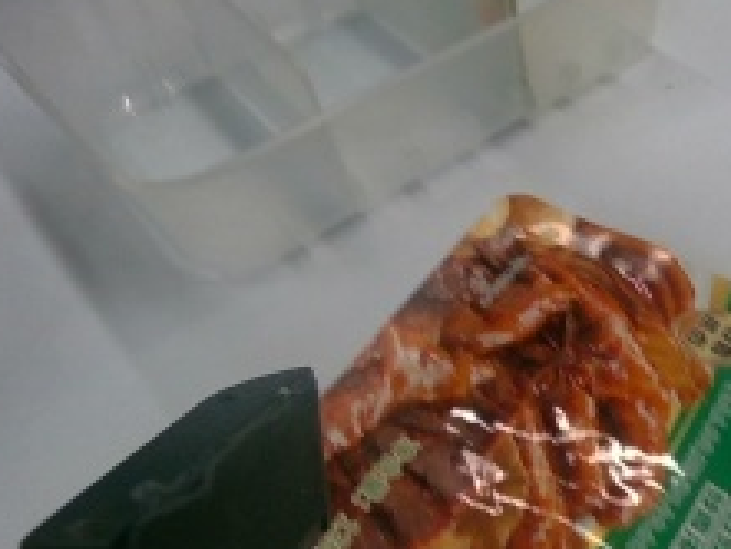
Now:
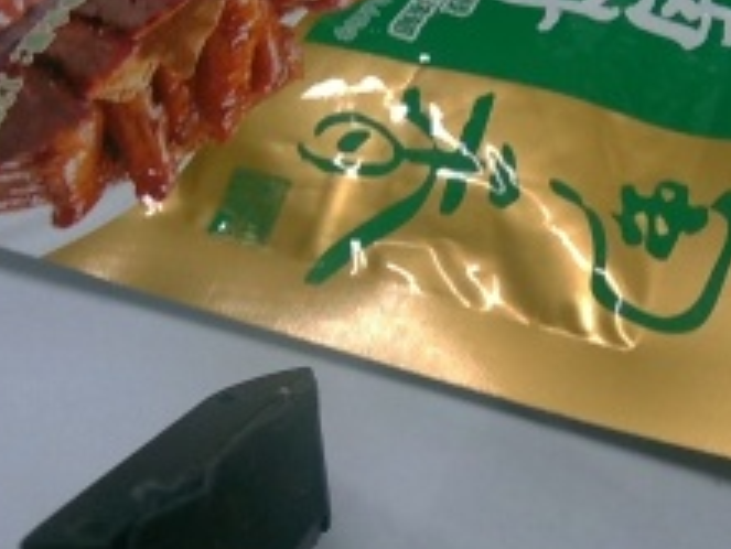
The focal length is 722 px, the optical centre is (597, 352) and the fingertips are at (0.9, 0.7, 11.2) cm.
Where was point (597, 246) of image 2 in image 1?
out of view
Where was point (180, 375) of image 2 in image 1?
out of view
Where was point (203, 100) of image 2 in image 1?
out of view
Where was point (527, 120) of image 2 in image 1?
out of view
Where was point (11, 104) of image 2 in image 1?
[348, 545]
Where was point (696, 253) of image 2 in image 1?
out of view
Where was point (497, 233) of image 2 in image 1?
out of view
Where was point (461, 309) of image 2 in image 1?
out of view
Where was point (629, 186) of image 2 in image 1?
out of view
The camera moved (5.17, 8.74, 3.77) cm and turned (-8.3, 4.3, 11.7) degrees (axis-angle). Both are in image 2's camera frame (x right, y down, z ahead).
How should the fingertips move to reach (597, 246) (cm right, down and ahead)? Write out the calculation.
In image 1: out of view, so can't triangulate
Depth by eye ≈ 12.2 cm
Right of the camera = (x - centre x) × depth / focal length = (597 - 597) × 12.2 / 722 = 0.0 cm
Down from the camera = (y - centre y) × depth / focal length = (246 - 352) × 12.2 / 722 = -1.8 cm
Offset = (right, down, depth) - fingertips = (0.0, -1.8, 12.2) - (0.9, 0.7, 11.2) = (-0.9, -2.5, 1.0) cm
Would the fingertips close on that exact spot? no
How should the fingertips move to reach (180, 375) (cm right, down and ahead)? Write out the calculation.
In image 1: out of view, so can't triangulate
Depth by eye ≈ 12.5 cm
Right of the camera = (x - centre x) × depth / focal length = (180 - 597) × 12.5 / 722 = -7.2 cm
Down from the camera = (y - centre y) × depth / focal length = (375 - 352) × 12.5 / 722 = 0.4 cm
Offset = (right, down, depth) - fingertips = (-7.2, 0.4, 12.5) - (0.9, 0.7, 11.2) = (-8.1, -0.3, 1.3) cm
Would the fingertips close on that exact spot? no
